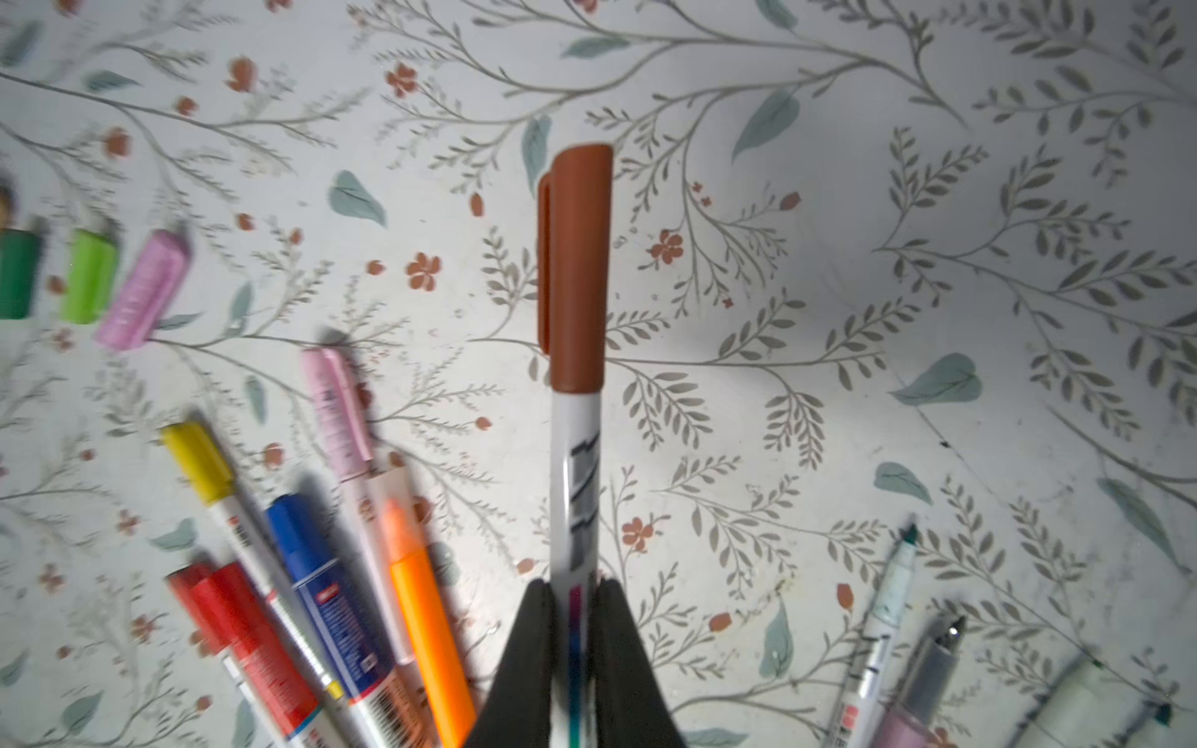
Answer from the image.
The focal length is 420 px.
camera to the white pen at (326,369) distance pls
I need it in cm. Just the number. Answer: 18.3
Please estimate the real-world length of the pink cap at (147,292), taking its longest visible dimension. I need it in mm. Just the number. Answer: 59
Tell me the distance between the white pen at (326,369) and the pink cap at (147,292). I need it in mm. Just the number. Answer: 100
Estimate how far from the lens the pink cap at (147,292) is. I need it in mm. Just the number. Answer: 197
